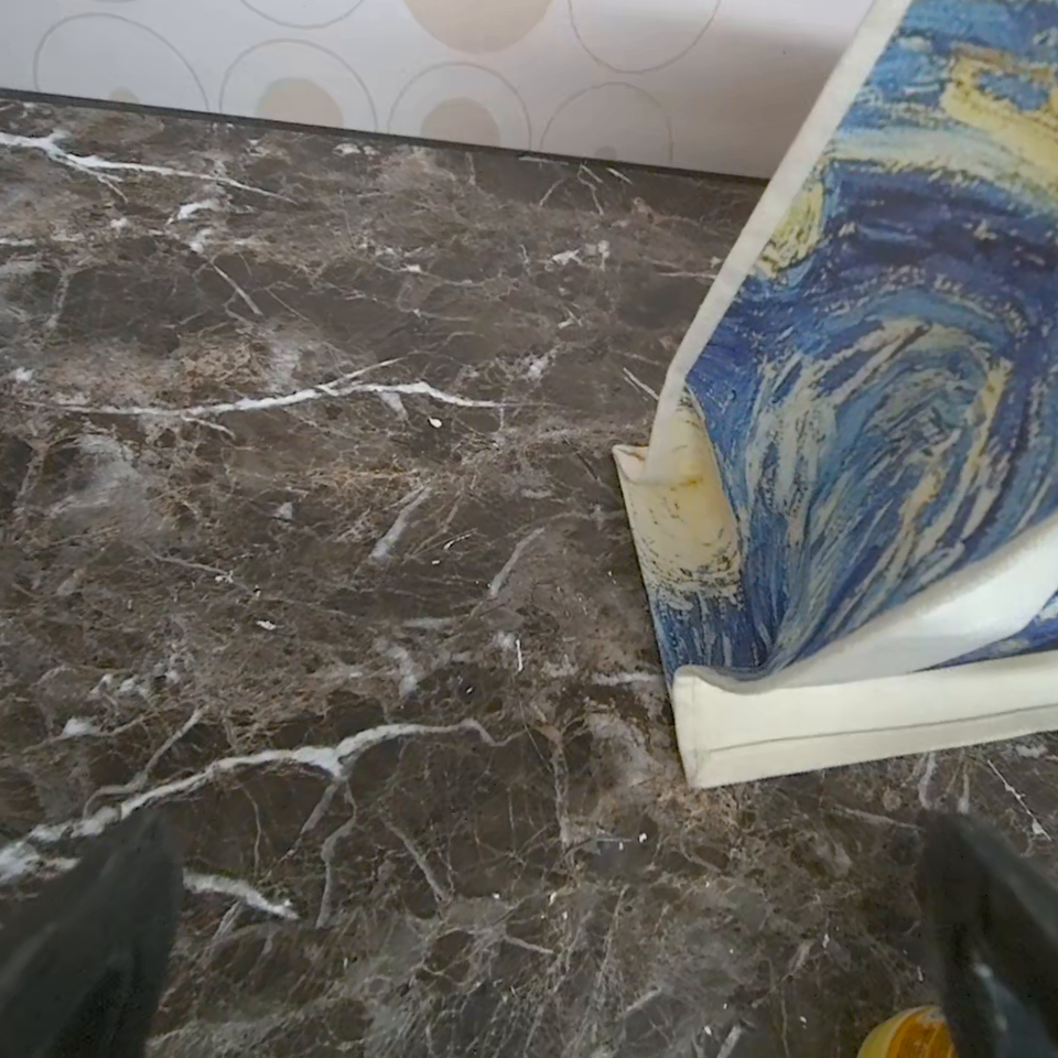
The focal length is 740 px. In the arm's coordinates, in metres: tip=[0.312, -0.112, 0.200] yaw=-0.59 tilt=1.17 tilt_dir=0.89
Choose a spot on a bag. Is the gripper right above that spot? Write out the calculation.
Bag: pixel (988, 291)
Going straight down, the gripper lands at: (426, 993)
Error right in the picture ≈ 0.111 m
Error up in the picture ≈ 0.121 m
Picture right, in the arm's axes = (cos(yaw), sin(yaw)) = (cos(-0.59), sin(-0.59)) = (0.831, -0.556)
Picture up, in the arm's axes = (-sin(yaw), cos(yaw)) = (0.556, 0.831)
Move = error right * picture right + error up * picture up = 0.111 * (0.831, -0.556) + 0.121 * (0.556, 0.831) = (0.160, 0.039) m
Goal = tip + move = (0.312, -0.112) + (0.160, 0.039) = (0.472, -0.073) m
Distance to move = sqrt(0.160^2 + 0.039^2) = 0.165 m
Lined up (within 0.02 m)? 0.165 >= 0.02, so no
